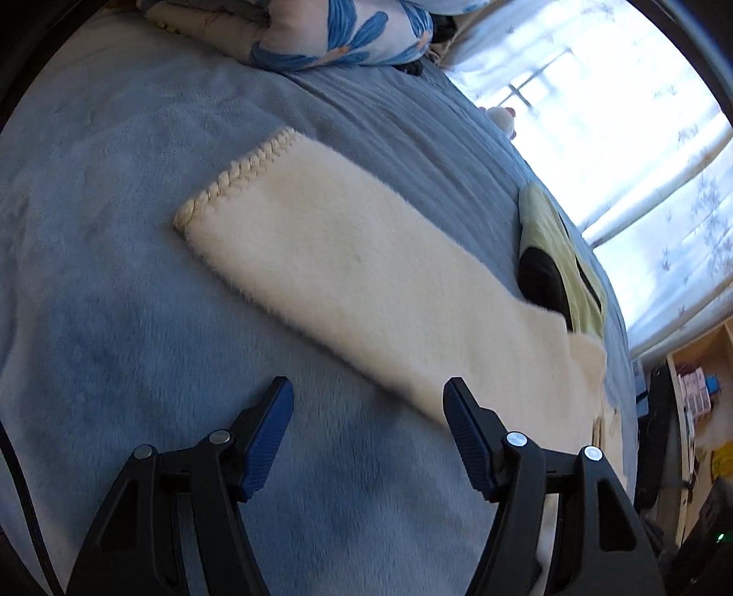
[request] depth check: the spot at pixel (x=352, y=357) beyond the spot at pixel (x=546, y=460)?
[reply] yes
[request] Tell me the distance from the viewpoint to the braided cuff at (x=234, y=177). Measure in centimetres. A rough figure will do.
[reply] 13 centimetres
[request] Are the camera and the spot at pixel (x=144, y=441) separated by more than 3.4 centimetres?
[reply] yes
